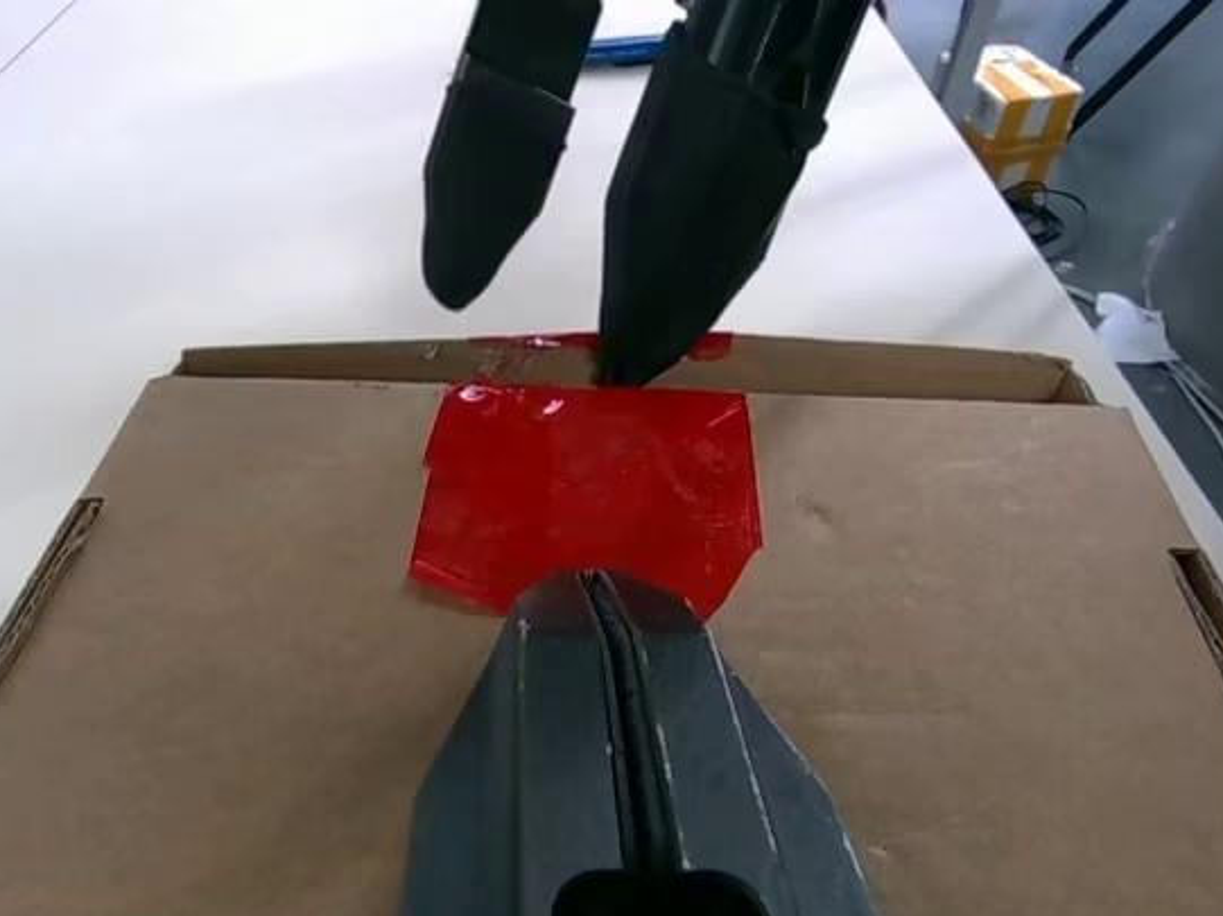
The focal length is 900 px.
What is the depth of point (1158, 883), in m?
0.084
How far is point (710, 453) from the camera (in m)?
0.122
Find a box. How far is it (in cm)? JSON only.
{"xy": [129, 876], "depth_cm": 8.7}
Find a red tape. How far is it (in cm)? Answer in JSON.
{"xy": [552, 476], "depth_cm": 12.1}
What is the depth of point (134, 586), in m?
0.113
